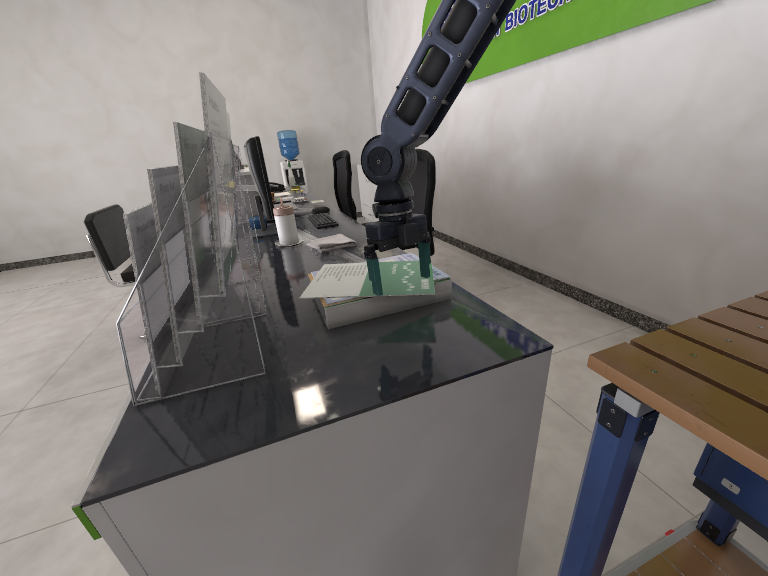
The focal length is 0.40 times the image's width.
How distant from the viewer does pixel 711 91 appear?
1.42 m

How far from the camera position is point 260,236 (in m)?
1.48

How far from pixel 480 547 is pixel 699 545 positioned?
1.786 feet

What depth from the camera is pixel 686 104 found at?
1.51 m

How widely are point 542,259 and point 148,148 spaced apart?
4.87 m

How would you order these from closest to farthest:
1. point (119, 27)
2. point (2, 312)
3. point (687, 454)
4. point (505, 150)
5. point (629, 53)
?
point (687, 454) → point (629, 53) → point (505, 150) → point (2, 312) → point (119, 27)

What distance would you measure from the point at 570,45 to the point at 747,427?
7.854ft

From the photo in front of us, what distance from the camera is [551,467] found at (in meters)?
1.17

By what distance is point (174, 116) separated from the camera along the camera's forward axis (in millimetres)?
4206

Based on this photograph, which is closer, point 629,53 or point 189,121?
point 629,53

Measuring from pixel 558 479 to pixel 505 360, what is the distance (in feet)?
2.91

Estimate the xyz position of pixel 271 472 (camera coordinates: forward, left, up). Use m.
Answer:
(0.455, 0.157, -0.257)

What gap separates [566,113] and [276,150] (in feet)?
12.88

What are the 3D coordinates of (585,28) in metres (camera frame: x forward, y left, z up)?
(1.837, -1.134, 1.461)

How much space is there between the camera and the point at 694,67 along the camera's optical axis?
1458 mm

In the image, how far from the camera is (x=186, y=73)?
409.9 centimetres

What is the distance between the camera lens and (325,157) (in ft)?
16.48

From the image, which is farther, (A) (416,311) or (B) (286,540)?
(A) (416,311)

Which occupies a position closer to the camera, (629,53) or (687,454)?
(687,454)

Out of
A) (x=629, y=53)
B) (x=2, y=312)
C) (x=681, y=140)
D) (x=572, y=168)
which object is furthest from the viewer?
(x=2, y=312)

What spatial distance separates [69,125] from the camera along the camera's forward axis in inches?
153.14

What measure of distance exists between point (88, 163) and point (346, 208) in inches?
143.87

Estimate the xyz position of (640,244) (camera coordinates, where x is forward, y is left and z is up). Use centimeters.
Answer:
(182.6, -143.6, 24.4)
